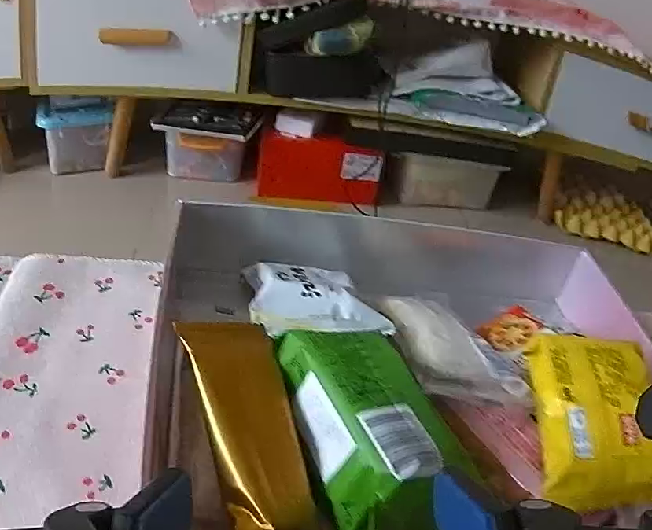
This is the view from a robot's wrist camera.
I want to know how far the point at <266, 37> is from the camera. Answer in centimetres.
about 91.8 cm

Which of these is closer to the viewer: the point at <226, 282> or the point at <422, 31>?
the point at <226, 282>

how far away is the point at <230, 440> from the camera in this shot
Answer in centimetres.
about 19.3 cm

